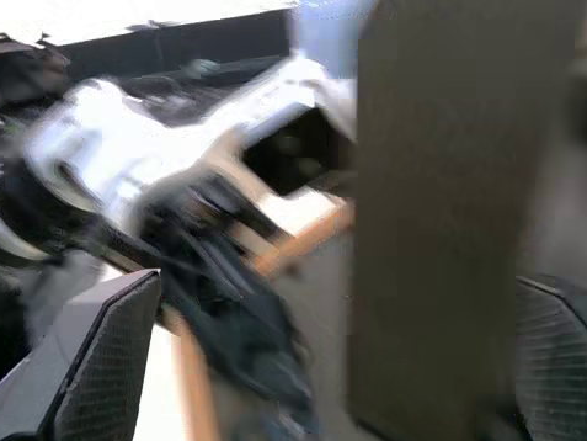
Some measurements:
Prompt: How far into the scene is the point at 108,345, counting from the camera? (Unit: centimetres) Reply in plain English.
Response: The camera is separated from the point at 108,345 by 7.4 cm.

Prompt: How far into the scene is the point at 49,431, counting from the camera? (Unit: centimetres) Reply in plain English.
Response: The camera is separated from the point at 49,431 by 5.8 cm.

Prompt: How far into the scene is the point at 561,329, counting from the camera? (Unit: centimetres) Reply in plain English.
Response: The camera is separated from the point at 561,329 by 8.3 cm.

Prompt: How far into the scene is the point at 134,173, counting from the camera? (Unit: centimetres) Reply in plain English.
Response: The camera is separated from the point at 134,173 by 21.1 cm.

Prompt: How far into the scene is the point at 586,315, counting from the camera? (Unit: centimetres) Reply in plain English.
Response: The camera is separated from the point at 586,315 by 7.9 cm.

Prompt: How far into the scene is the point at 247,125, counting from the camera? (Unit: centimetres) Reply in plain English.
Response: The camera is separated from the point at 247,125 by 20.6 cm.

